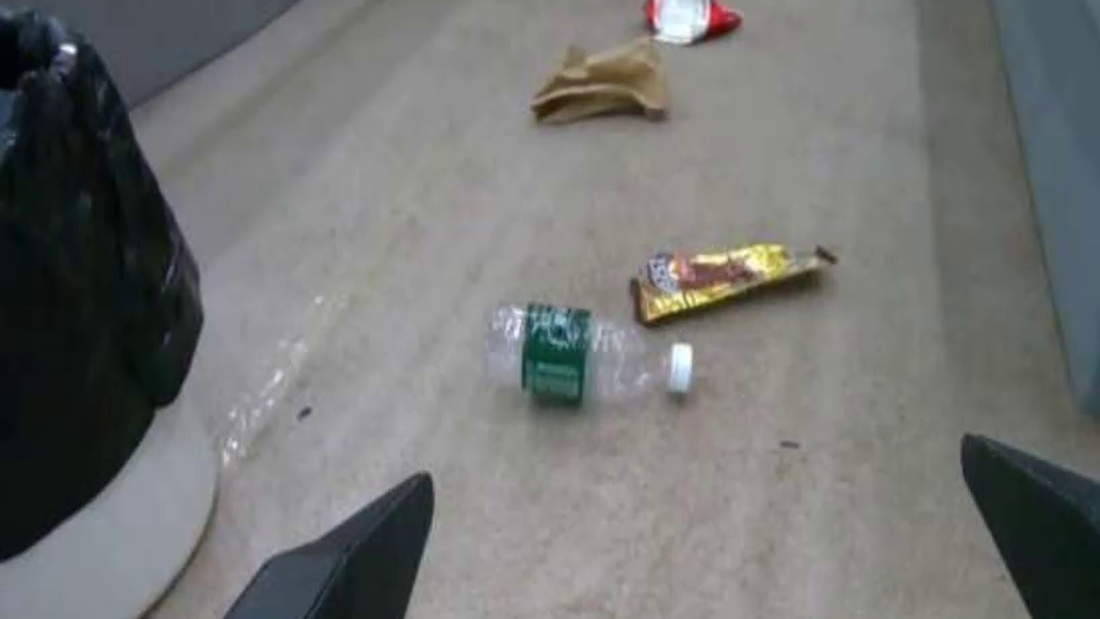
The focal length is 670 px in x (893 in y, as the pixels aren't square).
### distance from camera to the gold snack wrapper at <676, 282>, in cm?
66.5 cm

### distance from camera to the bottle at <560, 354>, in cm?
54.9 cm

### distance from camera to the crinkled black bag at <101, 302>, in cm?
38.5 cm

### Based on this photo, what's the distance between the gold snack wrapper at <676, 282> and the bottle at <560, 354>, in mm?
164 mm

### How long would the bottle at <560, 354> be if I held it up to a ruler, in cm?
17.5 cm

